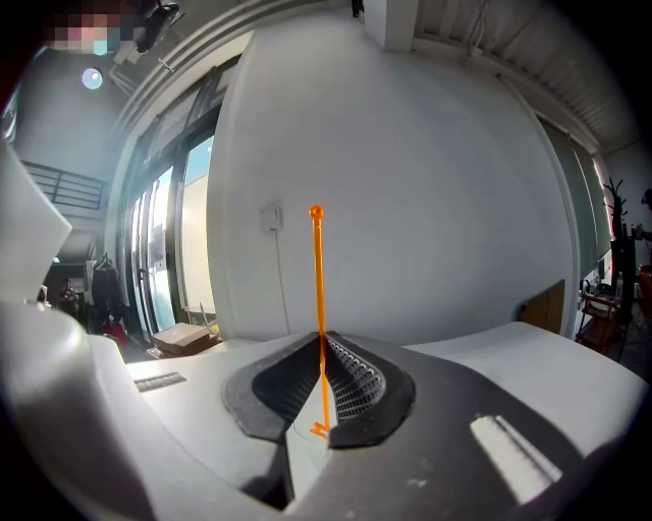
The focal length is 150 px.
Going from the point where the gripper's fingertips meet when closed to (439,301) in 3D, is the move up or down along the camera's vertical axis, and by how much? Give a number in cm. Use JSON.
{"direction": "down", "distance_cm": 10.9}

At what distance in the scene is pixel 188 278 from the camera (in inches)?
43.96

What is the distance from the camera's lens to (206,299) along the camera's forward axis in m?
1.063

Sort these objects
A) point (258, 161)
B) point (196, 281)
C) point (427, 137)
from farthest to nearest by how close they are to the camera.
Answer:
1. point (196, 281)
2. point (258, 161)
3. point (427, 137)

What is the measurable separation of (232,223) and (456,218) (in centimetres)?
96.4

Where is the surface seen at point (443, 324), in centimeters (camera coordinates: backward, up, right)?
(-48.3, -25.3, 45.5)

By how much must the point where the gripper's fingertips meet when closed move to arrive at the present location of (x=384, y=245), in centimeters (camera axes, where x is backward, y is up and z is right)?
(-42.6, 10.0, 21.9)

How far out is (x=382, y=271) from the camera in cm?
53.4

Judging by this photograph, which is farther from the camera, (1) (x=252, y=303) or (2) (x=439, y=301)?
(1) (x=252, y=303)

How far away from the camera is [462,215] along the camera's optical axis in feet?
1.551

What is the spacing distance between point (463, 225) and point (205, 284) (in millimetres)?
1664

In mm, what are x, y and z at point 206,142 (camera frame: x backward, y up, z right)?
(-1122, 1204, -1240)

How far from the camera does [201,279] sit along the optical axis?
3.523ft

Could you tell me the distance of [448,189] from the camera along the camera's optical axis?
0.481 metres

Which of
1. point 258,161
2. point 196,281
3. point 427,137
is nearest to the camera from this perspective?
point 427,137

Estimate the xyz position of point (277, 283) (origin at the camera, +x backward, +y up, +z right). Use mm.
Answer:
(-613, -102, -199)

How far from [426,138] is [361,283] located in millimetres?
677

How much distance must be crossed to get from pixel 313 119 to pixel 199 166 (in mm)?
1336

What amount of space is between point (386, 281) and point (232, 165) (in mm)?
916

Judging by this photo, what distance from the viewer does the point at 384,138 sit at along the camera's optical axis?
521 mm

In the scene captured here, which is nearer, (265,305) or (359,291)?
(359,291)

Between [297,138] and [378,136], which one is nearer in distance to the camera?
[378,136]

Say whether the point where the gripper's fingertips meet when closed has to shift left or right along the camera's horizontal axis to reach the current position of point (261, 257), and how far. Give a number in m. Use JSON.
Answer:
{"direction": "left", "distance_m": 0.269}

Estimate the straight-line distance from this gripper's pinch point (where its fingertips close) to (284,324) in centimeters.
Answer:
57.1

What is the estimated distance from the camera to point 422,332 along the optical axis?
1.631ft

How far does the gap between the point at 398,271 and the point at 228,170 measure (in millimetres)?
935

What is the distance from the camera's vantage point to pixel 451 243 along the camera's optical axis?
48.3cm
